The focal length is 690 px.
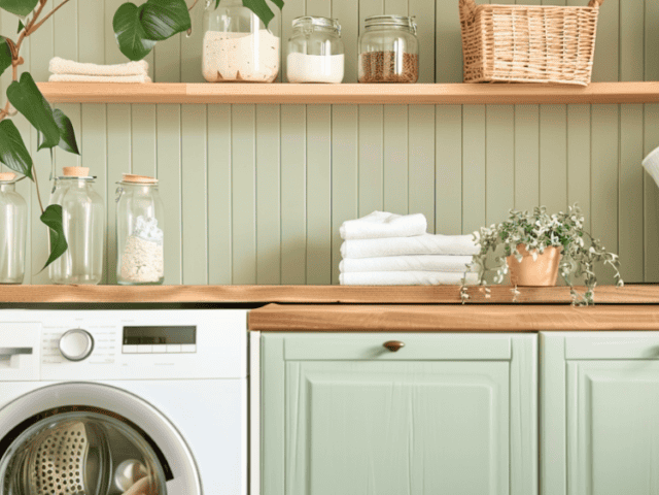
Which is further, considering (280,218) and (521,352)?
(280,218)

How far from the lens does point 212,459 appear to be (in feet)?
5.02

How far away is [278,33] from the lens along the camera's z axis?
215 centimetres

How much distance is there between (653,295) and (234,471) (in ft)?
3.55

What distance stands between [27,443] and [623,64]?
6.38 ft

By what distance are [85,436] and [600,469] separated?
1.17m

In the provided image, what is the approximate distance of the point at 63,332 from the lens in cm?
156

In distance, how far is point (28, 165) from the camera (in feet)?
5.75

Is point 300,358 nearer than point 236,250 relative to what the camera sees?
Yes

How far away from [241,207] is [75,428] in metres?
0.82

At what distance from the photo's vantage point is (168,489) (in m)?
1.54

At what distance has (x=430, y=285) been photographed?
1.80m

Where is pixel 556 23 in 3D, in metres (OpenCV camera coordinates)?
(0.61, -0.61, 1.84)

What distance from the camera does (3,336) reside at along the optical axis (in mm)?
1568

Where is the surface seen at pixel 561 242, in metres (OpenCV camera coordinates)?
(0.58, -0.01, 1.71)

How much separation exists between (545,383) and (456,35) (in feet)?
3.74

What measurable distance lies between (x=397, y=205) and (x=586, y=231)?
587mm

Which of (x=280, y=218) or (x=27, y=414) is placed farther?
(x=280, y=218)

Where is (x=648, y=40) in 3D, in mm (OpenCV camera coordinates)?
(983, -637, 2092)

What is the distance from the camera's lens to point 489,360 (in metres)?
1.54

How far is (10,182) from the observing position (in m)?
1.96
